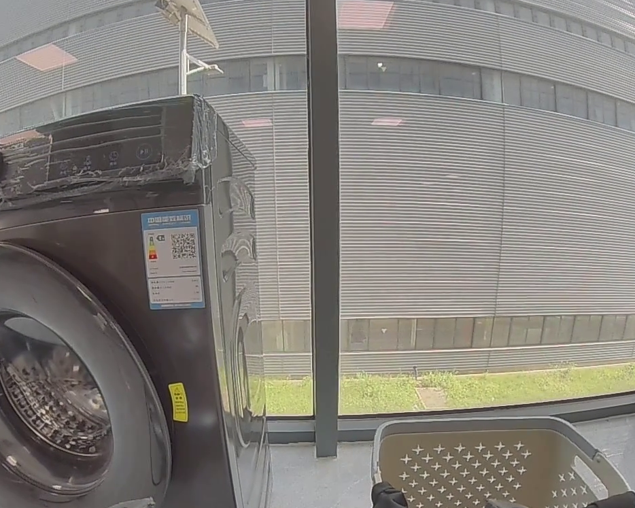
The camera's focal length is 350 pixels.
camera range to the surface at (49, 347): 43.8 centimetres
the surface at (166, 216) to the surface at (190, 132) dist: 9.3 centimetres
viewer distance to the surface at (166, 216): 37.0 centimetres
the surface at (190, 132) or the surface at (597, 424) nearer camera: the surface at (190, 132)
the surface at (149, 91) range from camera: 99.3 centimetres
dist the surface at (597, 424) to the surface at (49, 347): 166.0 centimetres
